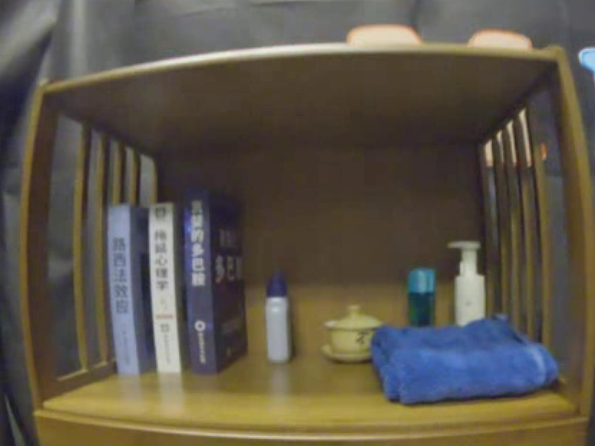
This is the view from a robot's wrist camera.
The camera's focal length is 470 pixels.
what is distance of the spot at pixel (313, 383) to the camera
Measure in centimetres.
About 51.3 centimetres
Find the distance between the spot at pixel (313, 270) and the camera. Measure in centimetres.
About 75.4 centimetres
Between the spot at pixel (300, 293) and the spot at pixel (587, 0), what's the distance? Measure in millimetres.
About 987 millimetres
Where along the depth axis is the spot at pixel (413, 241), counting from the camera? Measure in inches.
About 29.0 inches
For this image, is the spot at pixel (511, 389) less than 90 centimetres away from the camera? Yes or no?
Yes
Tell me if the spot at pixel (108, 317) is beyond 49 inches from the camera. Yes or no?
No
